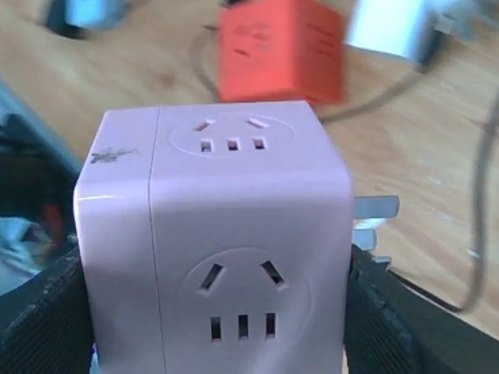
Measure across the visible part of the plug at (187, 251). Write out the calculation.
Actual size ≈ 5.7 cm
Edge pixels: (81, 257), (350, 242)
Size in the image = √((350 − 81)² + (257 − 242)²) = 269 px
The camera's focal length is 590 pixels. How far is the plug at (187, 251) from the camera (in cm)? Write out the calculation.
Distance = focal length × actual size ÷ size in the image = 590 × 5.7 ÷ 269 = 12.5 cm
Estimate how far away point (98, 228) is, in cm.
11.8
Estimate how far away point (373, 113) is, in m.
0.36
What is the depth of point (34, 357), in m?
0.09
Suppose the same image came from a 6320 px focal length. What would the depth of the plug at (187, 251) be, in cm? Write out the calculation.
Distance = focal length × actual size ÷ size in the image = 6320 × 5.7 ÷ 269 = 133.9 cm
